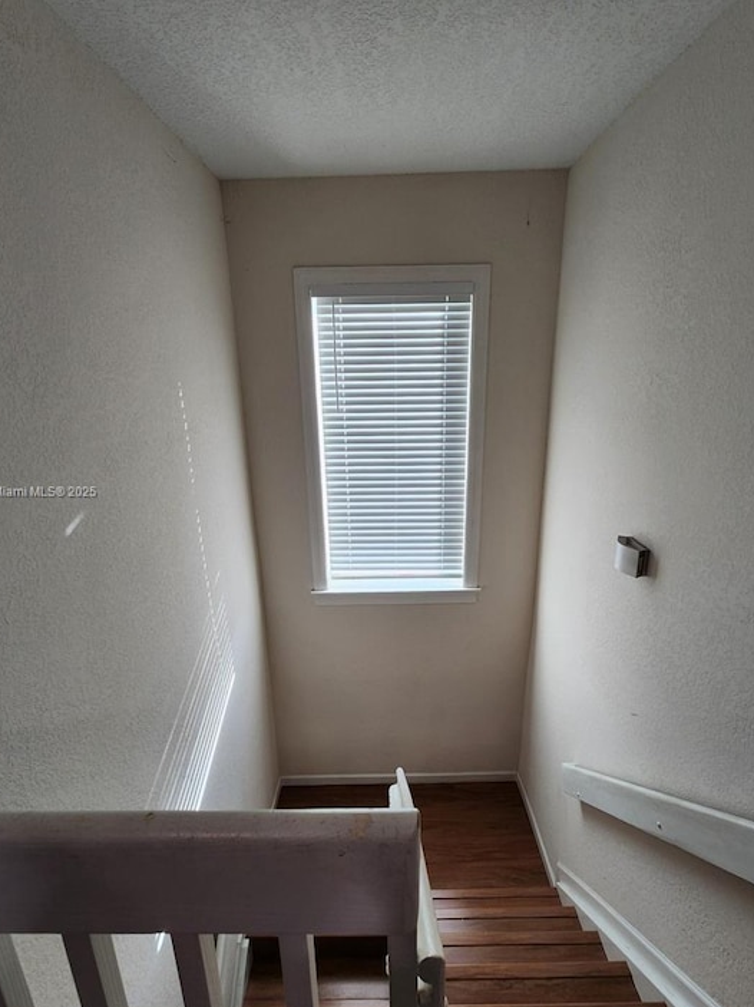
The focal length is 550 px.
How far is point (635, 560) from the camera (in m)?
1.684
